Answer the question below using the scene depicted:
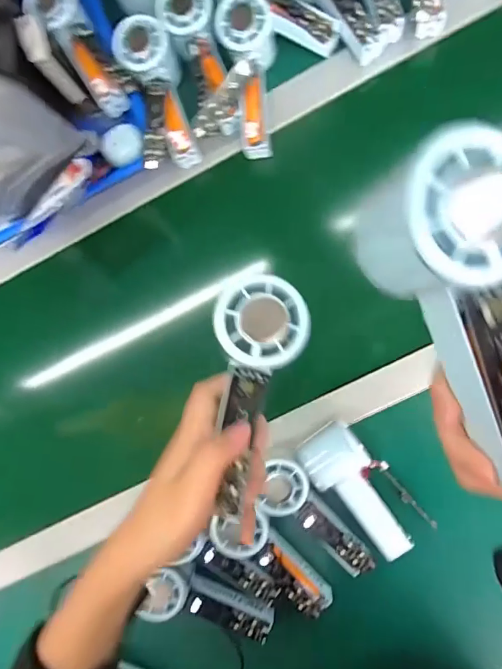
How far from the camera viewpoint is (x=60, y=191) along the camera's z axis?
0.458 metres

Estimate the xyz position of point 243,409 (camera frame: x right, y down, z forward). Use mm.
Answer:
(-4, 47, 268)

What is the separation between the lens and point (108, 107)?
21.01 inches

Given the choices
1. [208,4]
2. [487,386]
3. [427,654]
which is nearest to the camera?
[487,386]

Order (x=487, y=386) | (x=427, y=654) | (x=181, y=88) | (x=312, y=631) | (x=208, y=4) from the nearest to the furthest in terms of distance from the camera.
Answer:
(x=487, y=386), (x=427, y=654), (x=312, y=631), (x=208, y=4), (x=181, y=88)

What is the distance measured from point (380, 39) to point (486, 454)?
0.470 m

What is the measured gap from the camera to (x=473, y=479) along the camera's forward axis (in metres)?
0.201

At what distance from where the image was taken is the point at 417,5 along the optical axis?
0.465 metres

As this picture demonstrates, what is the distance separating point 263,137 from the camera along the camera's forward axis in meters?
0.500

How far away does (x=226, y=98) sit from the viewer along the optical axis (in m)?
0.498

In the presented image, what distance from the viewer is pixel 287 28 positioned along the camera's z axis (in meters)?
0.489

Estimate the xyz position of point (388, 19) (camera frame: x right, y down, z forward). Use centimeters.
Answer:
(14.5, -32.5, 48.1)

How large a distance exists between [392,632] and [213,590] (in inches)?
7.64

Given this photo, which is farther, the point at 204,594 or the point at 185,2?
the point at 185,2

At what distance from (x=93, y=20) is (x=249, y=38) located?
205mm

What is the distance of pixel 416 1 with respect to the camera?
464mm

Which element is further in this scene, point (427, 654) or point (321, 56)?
point (321, 56)

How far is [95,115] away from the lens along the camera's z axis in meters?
0.551

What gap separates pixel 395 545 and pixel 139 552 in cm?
28.6

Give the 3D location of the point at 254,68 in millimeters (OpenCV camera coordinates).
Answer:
(6, -280, 494)

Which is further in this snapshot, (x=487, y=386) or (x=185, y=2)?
(x=185, y=2)

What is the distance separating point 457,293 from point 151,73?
1.518 ft

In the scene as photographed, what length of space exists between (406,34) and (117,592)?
22.94 inches
